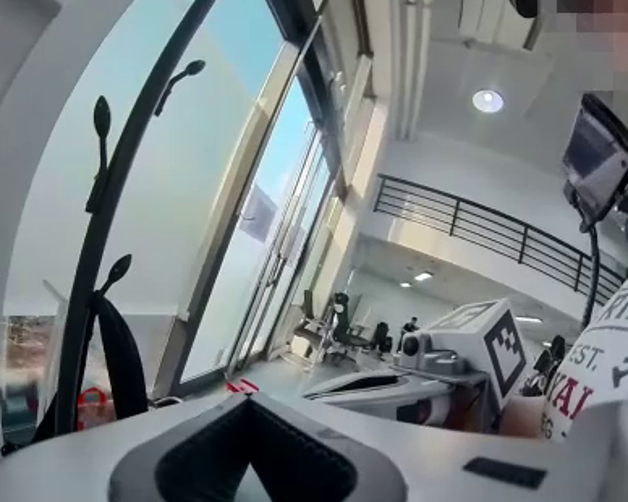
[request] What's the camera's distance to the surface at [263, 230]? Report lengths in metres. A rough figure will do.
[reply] Looks like 1.8 metres.
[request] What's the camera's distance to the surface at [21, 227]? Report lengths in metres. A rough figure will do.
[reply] Looks like 0.4 metres.
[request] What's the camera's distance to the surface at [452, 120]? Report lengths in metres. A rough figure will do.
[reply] Looks like 4.8 metres.
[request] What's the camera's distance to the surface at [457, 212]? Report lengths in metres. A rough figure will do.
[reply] Looks like 4.8 metres.
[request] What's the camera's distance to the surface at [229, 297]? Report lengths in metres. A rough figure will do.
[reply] Looks like 1.6 metres.
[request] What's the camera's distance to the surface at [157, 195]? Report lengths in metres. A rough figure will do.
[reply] Looks like 0.8 metres.
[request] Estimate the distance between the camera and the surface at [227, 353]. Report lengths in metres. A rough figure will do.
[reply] Roughly 1.8 metres from the viewpoint.
